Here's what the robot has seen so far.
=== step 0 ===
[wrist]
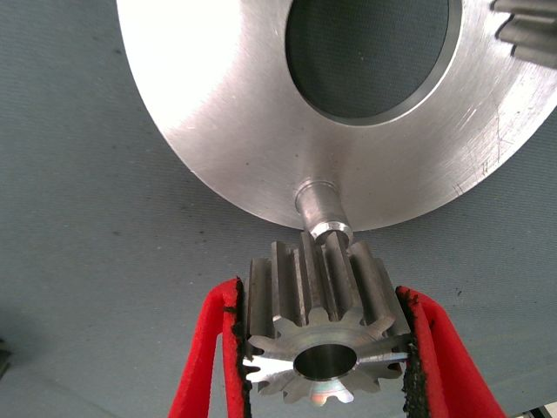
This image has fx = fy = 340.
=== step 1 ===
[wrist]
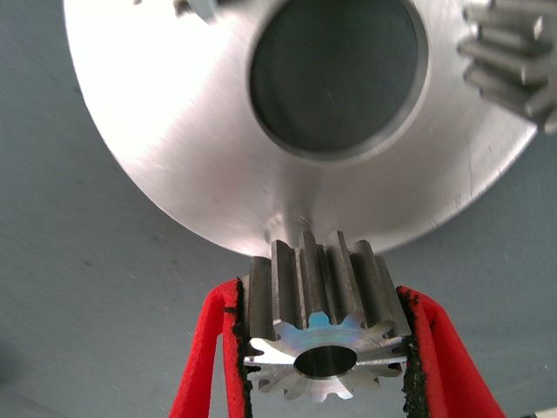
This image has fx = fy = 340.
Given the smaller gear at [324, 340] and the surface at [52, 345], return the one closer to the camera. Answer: The smaller gear at [324, 340].
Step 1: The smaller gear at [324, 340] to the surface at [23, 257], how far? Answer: 12.2 cm.
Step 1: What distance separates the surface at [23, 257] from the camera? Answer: 12.9 cm.
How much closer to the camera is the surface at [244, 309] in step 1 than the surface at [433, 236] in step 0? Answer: 7.6 cm.
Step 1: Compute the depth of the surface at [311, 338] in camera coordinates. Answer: 7.5 cm.
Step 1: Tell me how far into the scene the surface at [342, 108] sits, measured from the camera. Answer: 10.9 cm.
